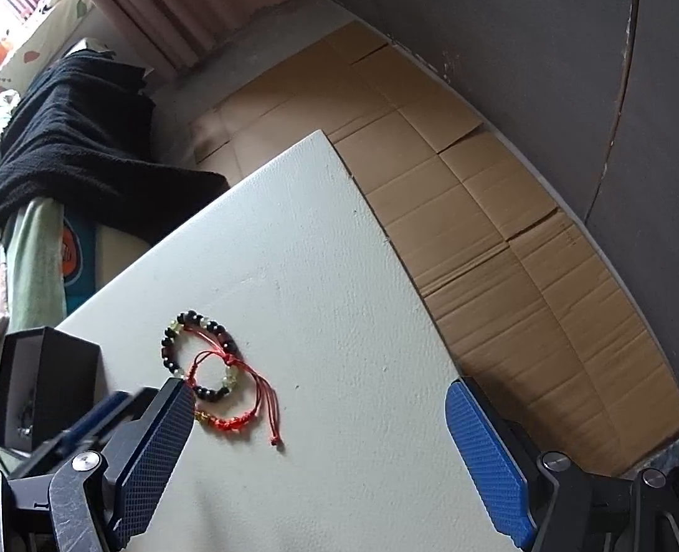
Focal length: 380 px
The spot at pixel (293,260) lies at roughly 0.238 m from the camera.
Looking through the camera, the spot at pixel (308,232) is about 0.241 m away.
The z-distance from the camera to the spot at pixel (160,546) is 0.194 m.
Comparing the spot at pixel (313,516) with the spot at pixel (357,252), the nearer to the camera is the spot at pixel (313,516).
